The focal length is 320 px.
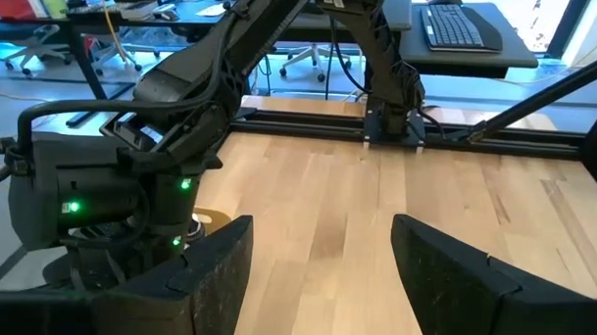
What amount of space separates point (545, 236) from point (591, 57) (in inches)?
117.66

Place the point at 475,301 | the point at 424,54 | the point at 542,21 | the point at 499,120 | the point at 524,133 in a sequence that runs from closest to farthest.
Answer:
the point at 475,301 → the point at 499,120 → the point at 524,133 → the point at 424,54 → the point at 542,21

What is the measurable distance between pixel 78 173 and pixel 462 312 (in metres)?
0.24

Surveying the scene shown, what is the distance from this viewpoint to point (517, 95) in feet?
7.81

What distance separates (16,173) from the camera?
0.21m

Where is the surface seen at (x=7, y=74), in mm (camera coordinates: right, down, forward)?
(-3114, -990, 3354)

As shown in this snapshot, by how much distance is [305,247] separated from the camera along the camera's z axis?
47.9 centimetres

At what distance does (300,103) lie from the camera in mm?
802

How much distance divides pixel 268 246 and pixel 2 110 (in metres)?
3.45

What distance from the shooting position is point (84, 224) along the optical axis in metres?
0.23

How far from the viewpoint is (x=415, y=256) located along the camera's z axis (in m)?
0.09

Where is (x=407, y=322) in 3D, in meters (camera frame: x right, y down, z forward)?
(0.133, 0.191, 0.384)

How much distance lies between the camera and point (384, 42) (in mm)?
470

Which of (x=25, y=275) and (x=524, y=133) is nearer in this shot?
(x=524, y=133)

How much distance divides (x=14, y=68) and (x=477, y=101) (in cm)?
465.6

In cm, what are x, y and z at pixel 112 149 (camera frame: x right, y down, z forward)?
(-14.0, -1.4, 23.6)

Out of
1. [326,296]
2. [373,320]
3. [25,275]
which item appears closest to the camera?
[373,320]

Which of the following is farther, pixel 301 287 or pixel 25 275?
pixel 25 275

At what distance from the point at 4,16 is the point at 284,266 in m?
2.71

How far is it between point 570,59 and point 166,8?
3208 mm

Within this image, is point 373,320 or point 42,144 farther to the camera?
point 373,320

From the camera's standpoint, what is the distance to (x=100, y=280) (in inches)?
9.62

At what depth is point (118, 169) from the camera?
0.24 m
